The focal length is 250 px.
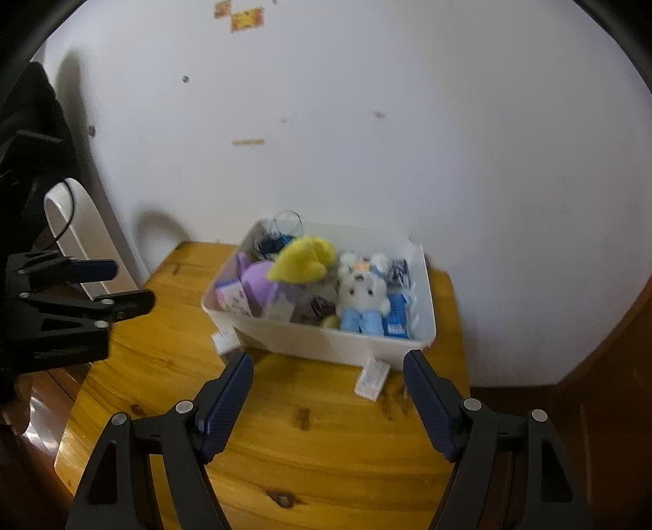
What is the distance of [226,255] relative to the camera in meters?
0.52

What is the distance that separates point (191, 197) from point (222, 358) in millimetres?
362

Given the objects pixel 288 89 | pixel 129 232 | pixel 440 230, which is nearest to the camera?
pixel 288 89

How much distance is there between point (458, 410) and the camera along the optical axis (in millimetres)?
67

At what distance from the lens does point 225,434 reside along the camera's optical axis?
6.9cm

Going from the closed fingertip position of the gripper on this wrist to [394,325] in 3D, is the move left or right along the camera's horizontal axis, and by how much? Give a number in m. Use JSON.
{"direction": "right", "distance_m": 0.090}

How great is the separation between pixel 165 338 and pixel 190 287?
0.12 m

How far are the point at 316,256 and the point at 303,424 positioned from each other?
0.755 ft

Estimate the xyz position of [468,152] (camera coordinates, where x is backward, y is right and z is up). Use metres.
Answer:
(-0.315, 0.223, 0.199)

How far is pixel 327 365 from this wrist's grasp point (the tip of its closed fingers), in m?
0.23

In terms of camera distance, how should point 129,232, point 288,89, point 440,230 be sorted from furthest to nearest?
point 129,232
point 440,230
point 288,89

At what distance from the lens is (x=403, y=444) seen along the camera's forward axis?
0.26 meters

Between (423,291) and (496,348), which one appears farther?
(496,348)

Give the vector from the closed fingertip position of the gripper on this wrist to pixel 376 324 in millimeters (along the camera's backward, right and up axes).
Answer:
(-179, 61, -21)

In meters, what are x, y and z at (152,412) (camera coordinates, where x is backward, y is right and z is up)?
(-0.267, -0.258, -0.199)

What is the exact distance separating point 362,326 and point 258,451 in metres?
0.21

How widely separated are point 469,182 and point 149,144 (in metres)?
0.63

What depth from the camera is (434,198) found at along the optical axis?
0.38 meters

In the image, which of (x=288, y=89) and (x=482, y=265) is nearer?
(x=288, y=89)

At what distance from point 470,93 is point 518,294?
457 mm

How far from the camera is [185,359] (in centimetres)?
34.0

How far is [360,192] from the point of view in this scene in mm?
405

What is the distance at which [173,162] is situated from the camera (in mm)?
412

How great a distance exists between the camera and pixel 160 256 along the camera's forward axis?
0.61 m

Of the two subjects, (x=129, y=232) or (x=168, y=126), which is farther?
(x=129, y=232)

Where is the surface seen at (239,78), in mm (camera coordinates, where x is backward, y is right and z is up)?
(-291, -140, 322)

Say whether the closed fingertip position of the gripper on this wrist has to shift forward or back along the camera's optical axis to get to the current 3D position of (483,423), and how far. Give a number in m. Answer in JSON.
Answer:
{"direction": "back", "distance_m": 0.070}
